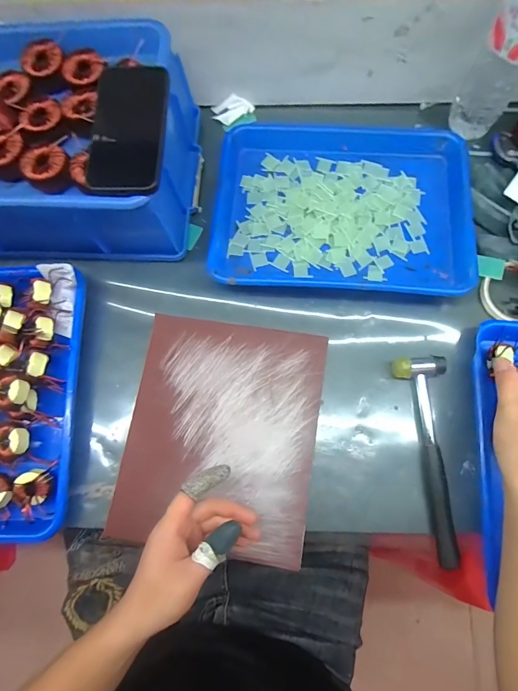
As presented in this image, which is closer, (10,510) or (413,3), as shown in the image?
(10,510)

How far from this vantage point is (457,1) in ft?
1.401

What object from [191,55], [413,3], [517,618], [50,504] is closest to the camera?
[517,618]

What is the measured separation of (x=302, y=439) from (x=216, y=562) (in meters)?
0.170

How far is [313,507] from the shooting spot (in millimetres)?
390

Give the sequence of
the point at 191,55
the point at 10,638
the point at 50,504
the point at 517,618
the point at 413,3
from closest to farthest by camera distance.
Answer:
the point at 517,618 < the point at 50,504 < the point at 413,3 < the point at 191,55 < the point at 10,638

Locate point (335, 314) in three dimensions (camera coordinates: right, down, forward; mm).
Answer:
(102, -36, 455)

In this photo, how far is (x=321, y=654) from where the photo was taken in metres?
0.421

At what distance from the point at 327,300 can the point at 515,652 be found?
405 mm

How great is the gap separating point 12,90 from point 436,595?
124.7 centimetres

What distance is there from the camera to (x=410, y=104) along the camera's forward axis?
1.805ft

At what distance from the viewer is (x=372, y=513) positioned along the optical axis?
386mm

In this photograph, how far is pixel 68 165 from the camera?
396 millimetres

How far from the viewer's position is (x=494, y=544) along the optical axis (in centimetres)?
33.3

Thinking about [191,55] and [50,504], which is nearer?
[50,504]

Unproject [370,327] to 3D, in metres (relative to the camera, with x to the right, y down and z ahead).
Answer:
(0.146, -0.019, 0.449)

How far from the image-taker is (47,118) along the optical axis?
42.3cm

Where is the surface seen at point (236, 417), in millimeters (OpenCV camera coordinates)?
(-26, 94, 428)

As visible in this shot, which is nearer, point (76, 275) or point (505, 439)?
point (505, 439)

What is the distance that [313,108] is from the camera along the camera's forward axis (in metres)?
0.570

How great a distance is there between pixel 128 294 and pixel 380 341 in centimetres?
32.9

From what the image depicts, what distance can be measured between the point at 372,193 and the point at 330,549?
51.2 cm

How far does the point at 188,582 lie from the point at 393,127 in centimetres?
62.8
